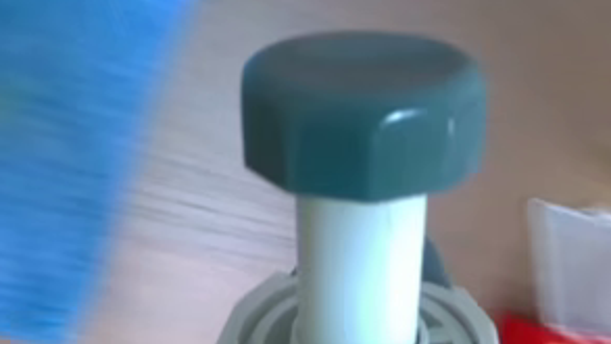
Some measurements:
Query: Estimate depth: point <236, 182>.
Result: 0.386 m
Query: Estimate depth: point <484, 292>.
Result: 0.460 m
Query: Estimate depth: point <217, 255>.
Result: 0.390 m
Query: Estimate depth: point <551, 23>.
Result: 0.443 m
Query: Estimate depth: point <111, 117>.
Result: 0.355 m
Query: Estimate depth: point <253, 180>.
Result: 0.389 m
